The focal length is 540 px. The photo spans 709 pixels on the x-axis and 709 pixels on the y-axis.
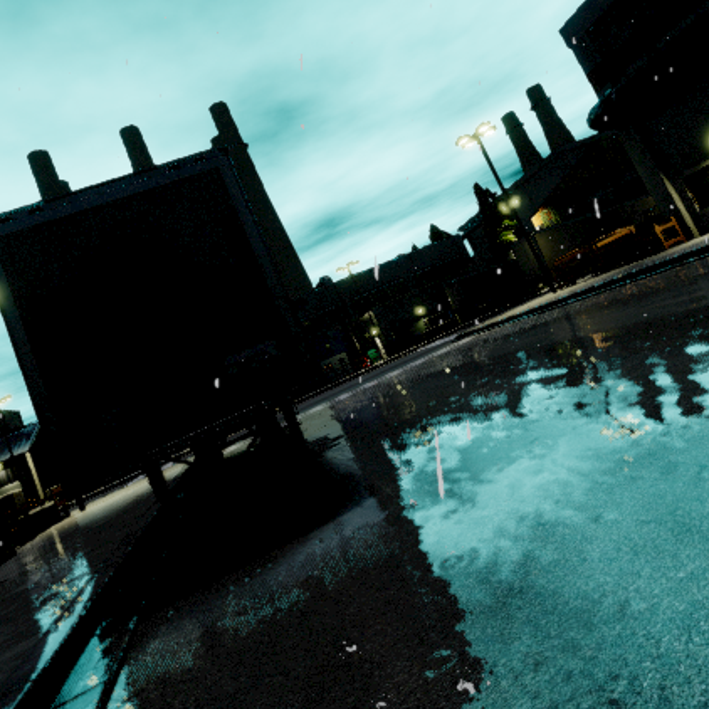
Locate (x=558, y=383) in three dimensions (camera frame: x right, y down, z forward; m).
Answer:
(2.59, 0.33, 7.00)

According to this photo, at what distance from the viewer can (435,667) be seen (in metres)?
2.46

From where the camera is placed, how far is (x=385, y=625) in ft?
9.84

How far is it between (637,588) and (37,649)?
429cm

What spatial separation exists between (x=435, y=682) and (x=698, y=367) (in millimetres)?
4026

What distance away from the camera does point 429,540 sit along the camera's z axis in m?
3.87

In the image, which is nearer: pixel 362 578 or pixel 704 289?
pixel 362 578

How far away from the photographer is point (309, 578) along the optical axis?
4.17m

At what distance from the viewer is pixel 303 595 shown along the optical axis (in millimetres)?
3910

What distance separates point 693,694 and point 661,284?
1321 centimetres

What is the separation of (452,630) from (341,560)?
168cm

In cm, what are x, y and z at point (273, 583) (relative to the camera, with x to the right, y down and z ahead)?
(-64, 173, 443)

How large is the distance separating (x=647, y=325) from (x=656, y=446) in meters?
5.38

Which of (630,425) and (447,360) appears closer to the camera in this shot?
(630,425)

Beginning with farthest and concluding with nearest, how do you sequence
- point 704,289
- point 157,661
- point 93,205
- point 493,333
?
point 493,333
point 704,289
point 93,205
point 157,661

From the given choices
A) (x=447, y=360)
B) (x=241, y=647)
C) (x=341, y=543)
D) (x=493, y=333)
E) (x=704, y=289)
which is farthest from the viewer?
(x=493, y=333)

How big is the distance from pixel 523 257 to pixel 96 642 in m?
35.6

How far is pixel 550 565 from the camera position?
2842 millimetres

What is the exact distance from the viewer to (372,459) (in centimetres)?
758

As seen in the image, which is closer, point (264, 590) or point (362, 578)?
point (362, 578)

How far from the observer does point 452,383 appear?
11942mm

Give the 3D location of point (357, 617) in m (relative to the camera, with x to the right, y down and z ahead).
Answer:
(0.01, 1.44, 3.24)

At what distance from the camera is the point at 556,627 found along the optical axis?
2357 mm
